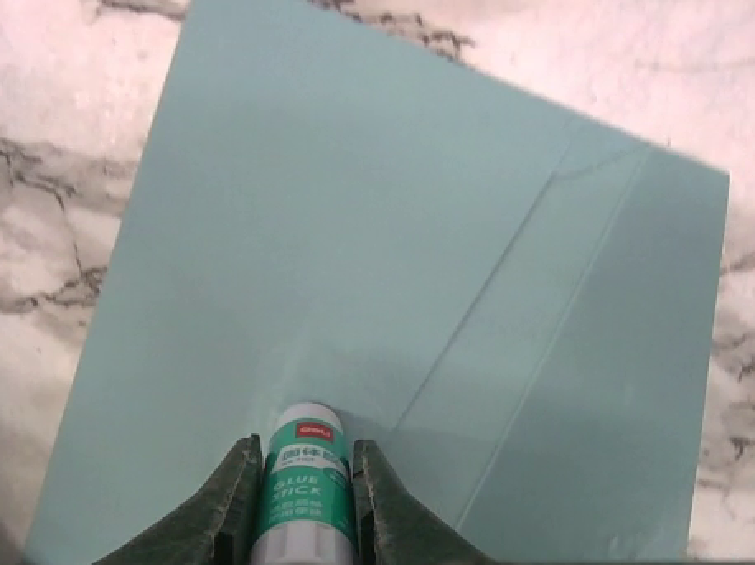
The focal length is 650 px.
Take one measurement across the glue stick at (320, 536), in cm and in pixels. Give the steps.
Real span ≈ 1.7 cm
Edge pixels: (256, 536), (355, 536)
Apparent span = 355 - 256 = 99 px
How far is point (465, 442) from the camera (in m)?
0.17
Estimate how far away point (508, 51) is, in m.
0.14
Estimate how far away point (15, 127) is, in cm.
16.4
